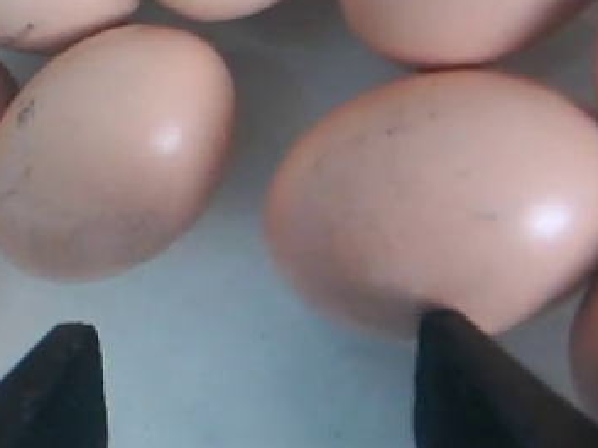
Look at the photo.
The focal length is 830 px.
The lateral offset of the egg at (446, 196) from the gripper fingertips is 3cm right.
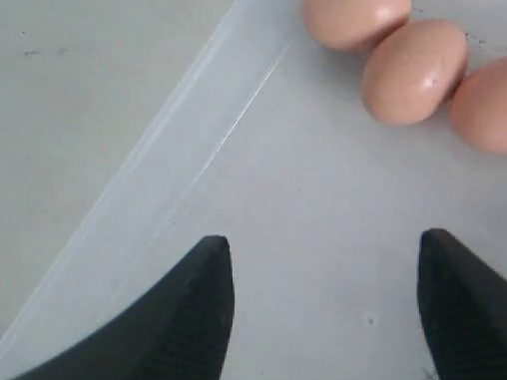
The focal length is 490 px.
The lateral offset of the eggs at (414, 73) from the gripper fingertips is 4cm right.
